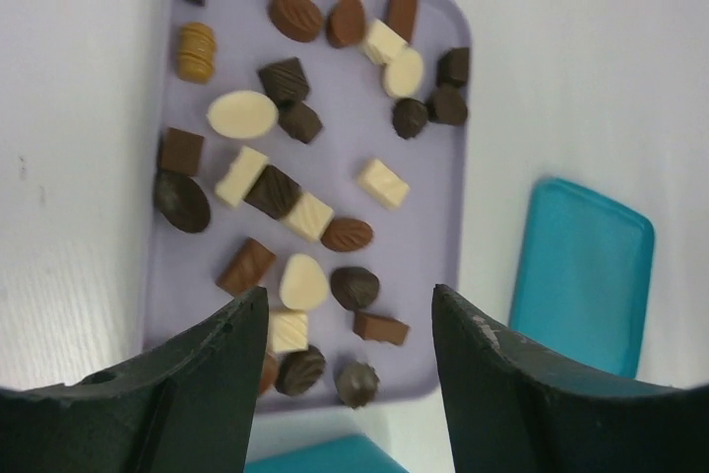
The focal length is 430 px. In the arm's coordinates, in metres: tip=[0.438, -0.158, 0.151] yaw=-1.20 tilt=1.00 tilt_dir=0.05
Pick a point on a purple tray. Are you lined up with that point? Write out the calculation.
Purple tray: at (410, 255)
Where the gripper would land if lowered vertically: (258, 276)
Offset right in the image ~ 0.114 m
Offset up in the image ~ 0.012 m
Image right, in the arm's axes = (cos(yaw), sin(yaw)) = (cos(-1.20), sin(-1.20)) = (0.362, -0.932)
Image up, in the arm's axes = (-sin(yaw), cos(yaw)) = (0.932, 0.362)
Move = offset right * image right + offset up * image up = 0.114 * (0.362, -0.932) + 0.012 * (0.932, 0.362) = (0.052, -0.102) m
Target = tip + move = (0.438, -0.158) + (0.052, -0.102) = (0.490, -0.260) m
Distance to move = sqrt(0.052**2 + (-0.102)**2) = 0.114 m
Lined up (within 0.02 m)? 0.114 >= 0.02, so no
